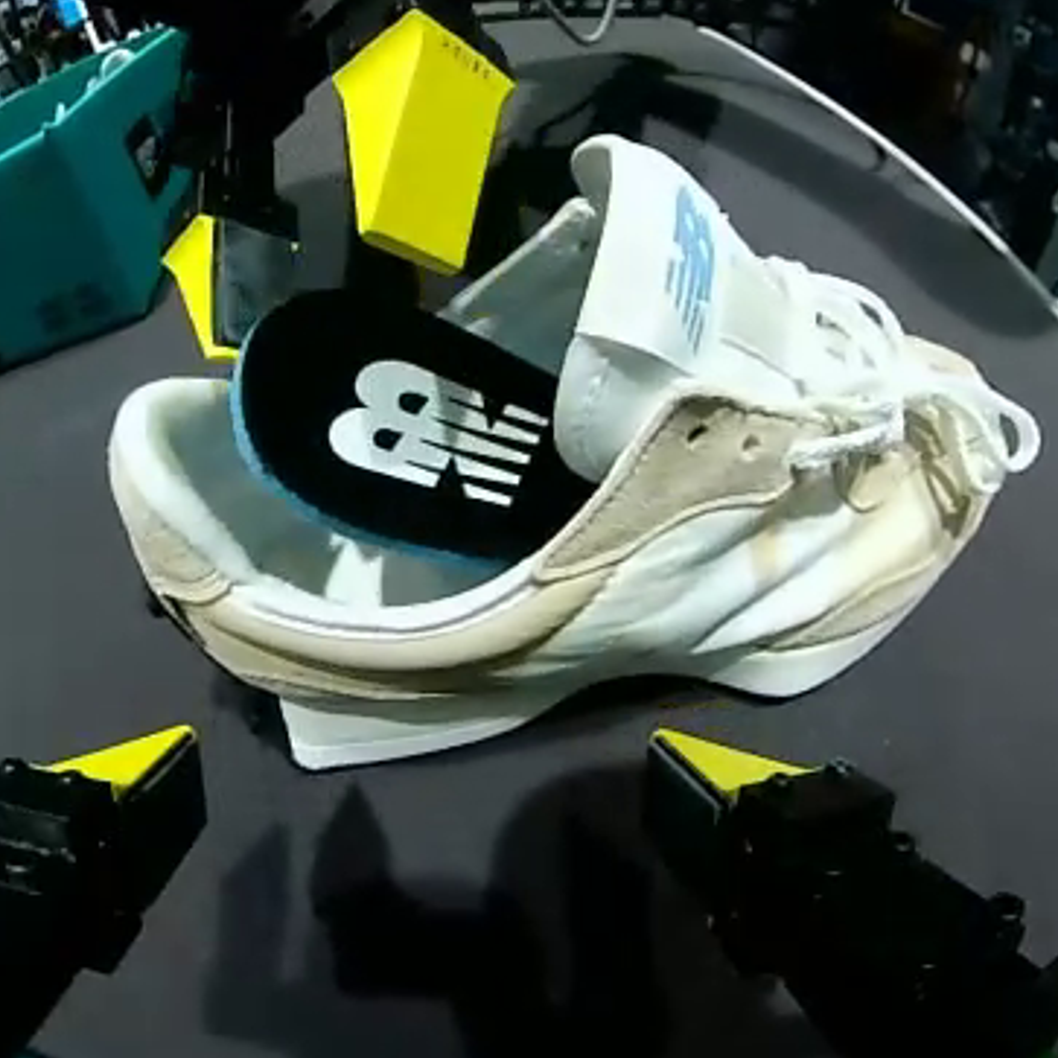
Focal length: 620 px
Question: Counting sideways only, which of the shoe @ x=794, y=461 or the white logo sits farther from the right side of the frame? Answer in JSON.
Answer: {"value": "the white logo"}

Question: If the robot exchanged the positions of the shoe and the white logo, would the white logo appear on the left or right of the shoe? Answer in JSON.
Answer: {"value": "right"}

